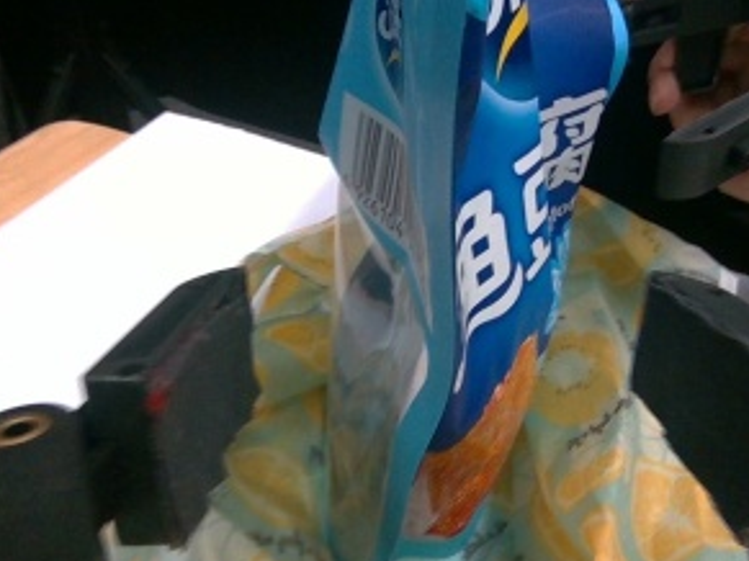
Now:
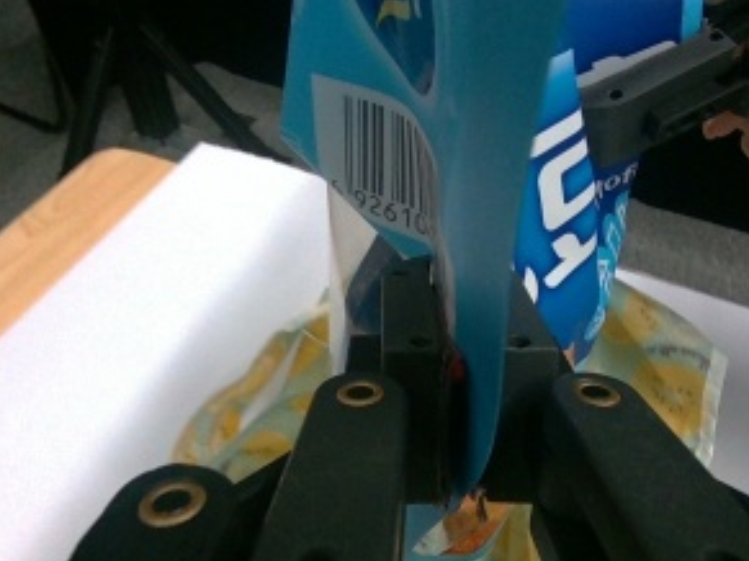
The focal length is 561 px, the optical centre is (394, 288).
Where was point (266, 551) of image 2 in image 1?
on the gripper
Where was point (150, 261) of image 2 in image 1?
[104, 214]
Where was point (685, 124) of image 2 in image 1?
moved
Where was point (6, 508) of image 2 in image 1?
out of view
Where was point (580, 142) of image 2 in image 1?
moved
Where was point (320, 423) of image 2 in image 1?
on the gripper
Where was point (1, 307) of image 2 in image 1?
out of view
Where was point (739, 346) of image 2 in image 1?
hidden
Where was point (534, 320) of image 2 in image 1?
on the gripper
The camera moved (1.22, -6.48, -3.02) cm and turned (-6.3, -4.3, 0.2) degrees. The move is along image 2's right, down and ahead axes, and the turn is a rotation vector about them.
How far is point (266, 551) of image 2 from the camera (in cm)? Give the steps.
Match in image 1: it moves with the camera, so can't triangulate
Depth by eye ≈ 4.9 cm
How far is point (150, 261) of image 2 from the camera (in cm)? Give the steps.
Match in image 1: (104, 214)
Lens distortion: small
With the camera's turn undone = (104, 214) rotated by (6.3, 4.3, -0.2) degrees = (150, 155)
Shift in y = 155 − 261 = -106 px
Pixels from centre = 155 − 288 = -133 px
Depth = (focal length × move down − pixels from centre × move ahead) ÷ shift = (561 × (-6.48) − (-133) × (-3.02)) ÷ (-106) = (-3635.28 − 401.66) ÷ (-106) = -4036.94 ÷ (-106) = 38.1 cm
